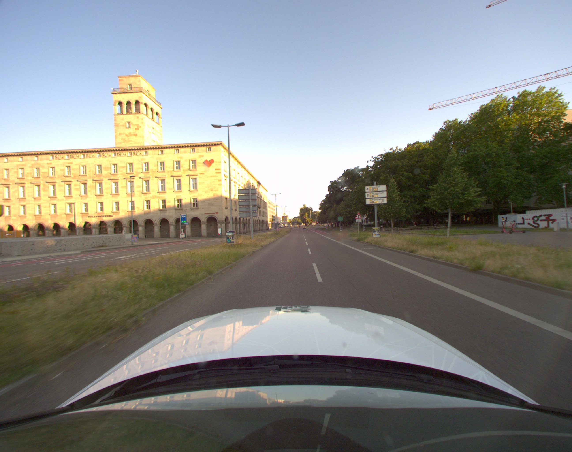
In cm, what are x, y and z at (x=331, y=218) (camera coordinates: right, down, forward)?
(1190, -176, 6103)

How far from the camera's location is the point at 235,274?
22.9ft

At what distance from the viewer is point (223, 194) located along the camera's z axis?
4702 cm

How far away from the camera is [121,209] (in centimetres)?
4711

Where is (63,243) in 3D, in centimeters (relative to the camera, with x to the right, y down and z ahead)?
(-2347, 198, 2221)

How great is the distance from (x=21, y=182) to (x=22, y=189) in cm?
166

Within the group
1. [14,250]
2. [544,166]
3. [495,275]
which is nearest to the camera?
[495,275]

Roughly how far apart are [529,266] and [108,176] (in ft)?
208

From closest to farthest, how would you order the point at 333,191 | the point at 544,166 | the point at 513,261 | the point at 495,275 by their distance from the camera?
the point at 495,275
the point at 513,261
the point at 544,166
the point at 333,191

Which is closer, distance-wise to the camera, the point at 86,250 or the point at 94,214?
the point at 86,250

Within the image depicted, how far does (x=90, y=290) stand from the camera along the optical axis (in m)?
4.44

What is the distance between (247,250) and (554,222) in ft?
98.3

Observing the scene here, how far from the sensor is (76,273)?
557 centimetres

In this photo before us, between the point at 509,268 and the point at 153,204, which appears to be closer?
the point at 509,268

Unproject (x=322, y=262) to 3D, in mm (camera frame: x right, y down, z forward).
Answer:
(1388, 1580, 9185)

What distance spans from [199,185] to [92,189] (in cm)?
2422

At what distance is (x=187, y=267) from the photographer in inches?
253

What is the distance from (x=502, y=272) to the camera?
19.9ft

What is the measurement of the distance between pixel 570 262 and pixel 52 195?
74.6m

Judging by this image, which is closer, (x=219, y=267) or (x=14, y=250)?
(x=219, y=267)

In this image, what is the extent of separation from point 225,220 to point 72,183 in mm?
35025

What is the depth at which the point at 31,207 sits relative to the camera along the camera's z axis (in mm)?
47999

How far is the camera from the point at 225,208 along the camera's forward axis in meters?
47.7
